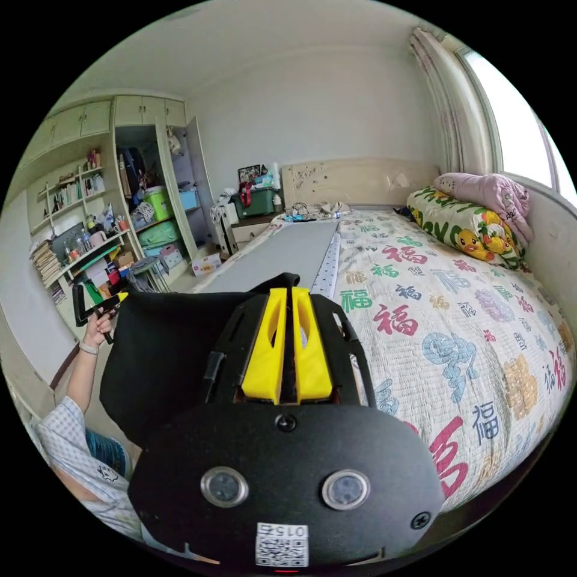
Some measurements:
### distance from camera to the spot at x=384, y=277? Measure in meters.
0.564 m, roughly.

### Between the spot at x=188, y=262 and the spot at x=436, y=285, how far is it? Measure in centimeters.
About 288.6 cm.

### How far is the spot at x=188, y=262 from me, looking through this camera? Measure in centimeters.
Its depth is about 238.1 cm.

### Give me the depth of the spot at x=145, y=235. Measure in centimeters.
Approximately 171.7 cm.

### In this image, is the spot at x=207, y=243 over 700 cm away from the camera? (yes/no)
No.

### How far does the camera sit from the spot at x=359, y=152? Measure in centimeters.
Approximately 160.6 cm.

